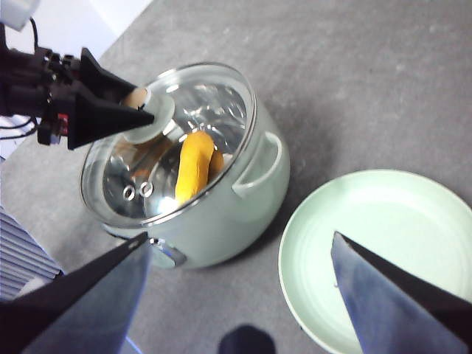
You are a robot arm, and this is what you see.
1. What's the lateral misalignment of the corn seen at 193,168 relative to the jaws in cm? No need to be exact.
6 left
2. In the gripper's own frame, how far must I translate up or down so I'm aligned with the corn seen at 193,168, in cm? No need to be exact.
7 down
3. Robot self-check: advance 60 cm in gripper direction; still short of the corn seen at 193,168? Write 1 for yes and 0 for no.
0
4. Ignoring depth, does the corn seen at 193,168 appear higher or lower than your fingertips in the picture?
higher
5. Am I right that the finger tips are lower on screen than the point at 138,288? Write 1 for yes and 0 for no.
0
